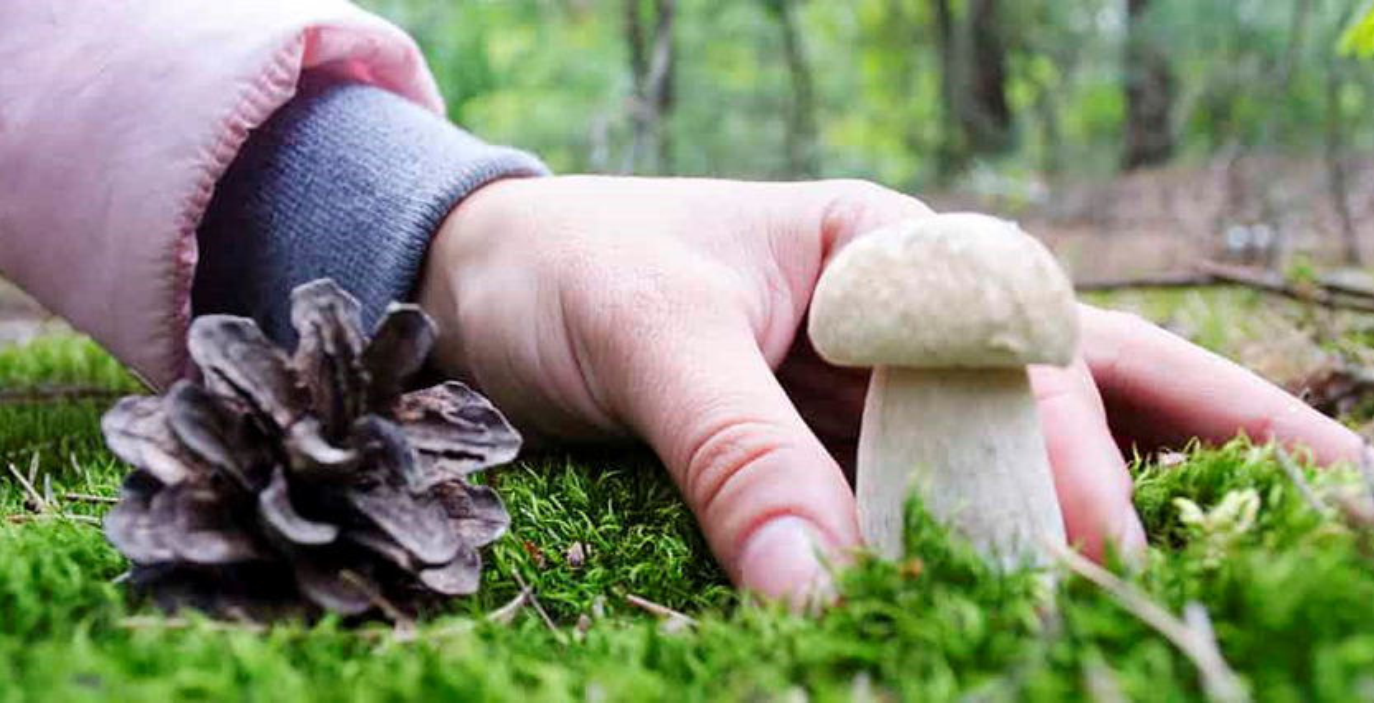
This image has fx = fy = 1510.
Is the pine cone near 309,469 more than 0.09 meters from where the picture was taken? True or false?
True

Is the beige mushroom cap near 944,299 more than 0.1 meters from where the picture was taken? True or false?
True

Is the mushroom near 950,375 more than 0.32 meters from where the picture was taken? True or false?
False

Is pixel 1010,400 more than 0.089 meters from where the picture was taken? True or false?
True

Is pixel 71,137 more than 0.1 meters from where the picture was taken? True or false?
True

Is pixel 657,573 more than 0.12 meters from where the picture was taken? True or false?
True

